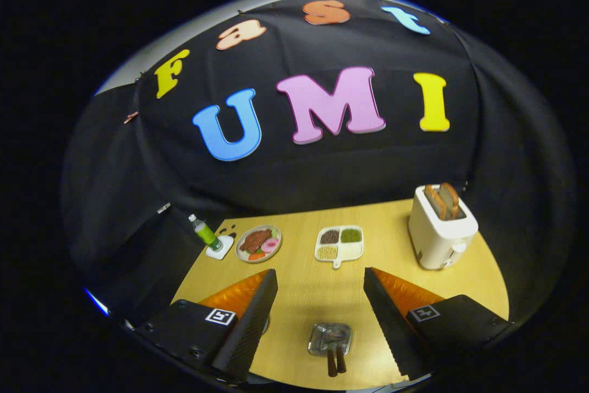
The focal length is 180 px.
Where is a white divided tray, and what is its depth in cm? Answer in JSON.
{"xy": [349, 250], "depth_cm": 54.9}
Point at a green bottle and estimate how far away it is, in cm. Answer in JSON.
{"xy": [204, 232], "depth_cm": 62.4}
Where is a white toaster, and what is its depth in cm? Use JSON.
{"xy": [441, 238], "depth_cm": 29.7}
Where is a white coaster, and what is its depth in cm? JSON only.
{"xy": [226, 239], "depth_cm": 75.5}
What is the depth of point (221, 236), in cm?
78.2
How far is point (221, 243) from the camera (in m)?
0.708
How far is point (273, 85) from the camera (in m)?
0.499
